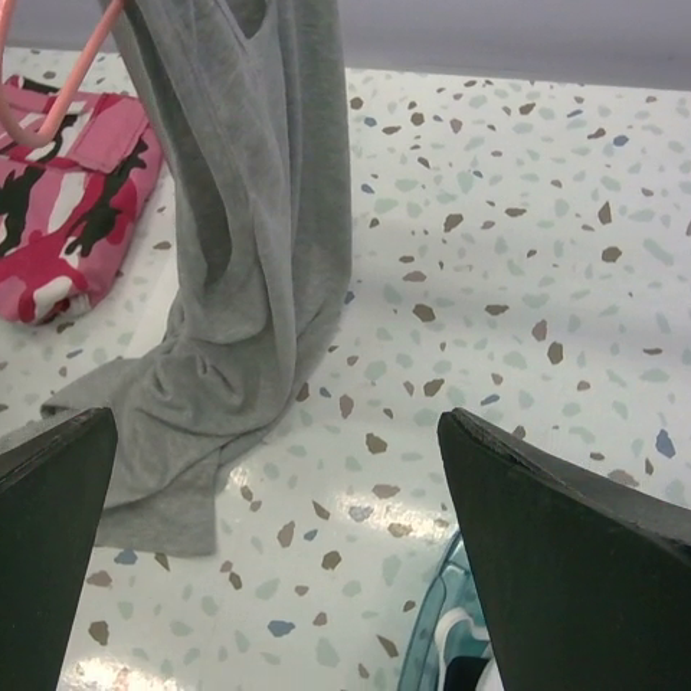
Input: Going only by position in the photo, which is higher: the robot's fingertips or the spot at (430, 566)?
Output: the robot's fingertips
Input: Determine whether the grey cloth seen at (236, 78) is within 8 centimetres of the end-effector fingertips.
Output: no
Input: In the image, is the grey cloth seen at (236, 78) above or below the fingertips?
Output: above
